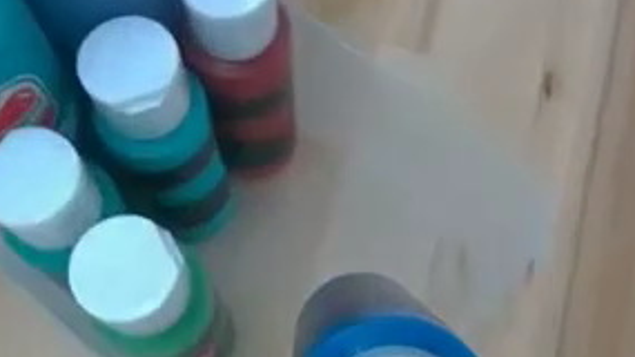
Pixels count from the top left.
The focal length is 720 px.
- To slide the blue bottle at <148, 94> toward the centre of the photo, which side of it should I push, right or left?
= left
- Would you need to add to the blue bottle at <148, 94>'s x-coordinate to reach the centre's x?
= yes
